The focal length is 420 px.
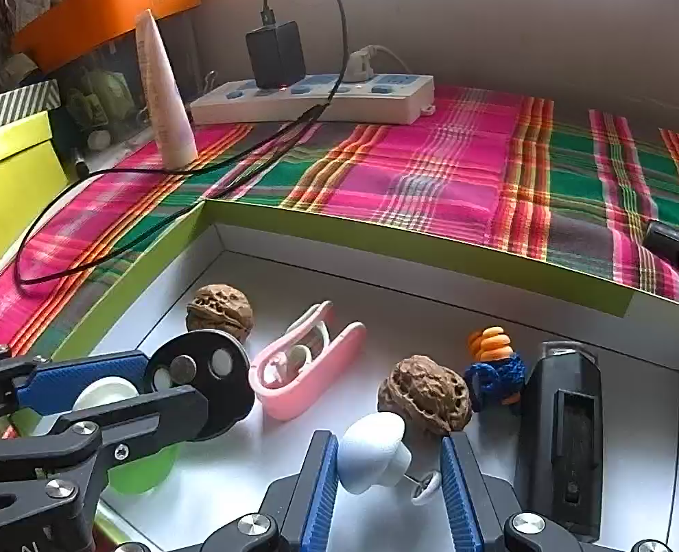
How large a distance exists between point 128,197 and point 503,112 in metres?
0.334

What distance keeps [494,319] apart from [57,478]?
0.534 feet

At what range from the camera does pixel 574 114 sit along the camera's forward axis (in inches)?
13.33

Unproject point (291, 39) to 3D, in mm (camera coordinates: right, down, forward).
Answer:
(-53, -238, 375)

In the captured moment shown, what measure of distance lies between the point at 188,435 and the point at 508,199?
0.208 meters

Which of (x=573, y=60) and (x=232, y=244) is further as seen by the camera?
(x=573, y=60)

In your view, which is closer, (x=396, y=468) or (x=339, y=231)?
(x=396, y=468)

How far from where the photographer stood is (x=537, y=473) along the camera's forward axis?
0.101 metres

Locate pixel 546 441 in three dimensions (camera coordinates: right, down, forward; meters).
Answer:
(0.061, 0.048, 0.106)

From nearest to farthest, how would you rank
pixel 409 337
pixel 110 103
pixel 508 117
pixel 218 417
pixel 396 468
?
1. pixel 396 468
2. pixel 218 417
3. pixel 409 337
4. pixel 508 117
5. pixel 110 103

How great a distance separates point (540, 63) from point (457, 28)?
0.327 ft

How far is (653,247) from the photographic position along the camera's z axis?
18.5 cm

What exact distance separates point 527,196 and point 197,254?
190mm

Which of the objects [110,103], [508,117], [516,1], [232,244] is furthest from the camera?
[110,103]

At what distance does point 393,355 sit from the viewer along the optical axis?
0.529 feet

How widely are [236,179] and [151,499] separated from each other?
23.3 centimetres

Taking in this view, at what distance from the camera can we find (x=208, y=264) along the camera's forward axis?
224 mm

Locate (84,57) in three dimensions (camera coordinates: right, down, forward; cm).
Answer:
(-32.5, -28.5, 40.9)

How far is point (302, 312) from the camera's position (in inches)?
7.37

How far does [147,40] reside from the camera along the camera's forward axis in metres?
0.275

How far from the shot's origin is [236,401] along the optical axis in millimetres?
143

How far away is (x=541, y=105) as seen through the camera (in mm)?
356

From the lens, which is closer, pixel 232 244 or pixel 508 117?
pixel 232 244
